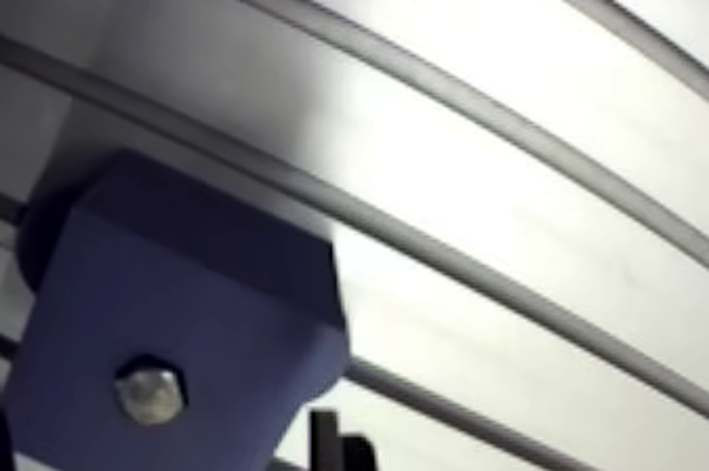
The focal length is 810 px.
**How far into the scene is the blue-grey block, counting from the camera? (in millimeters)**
196

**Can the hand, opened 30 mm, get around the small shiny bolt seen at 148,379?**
Yep.

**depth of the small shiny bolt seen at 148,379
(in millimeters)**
203

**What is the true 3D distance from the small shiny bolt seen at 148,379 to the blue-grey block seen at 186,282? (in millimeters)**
27

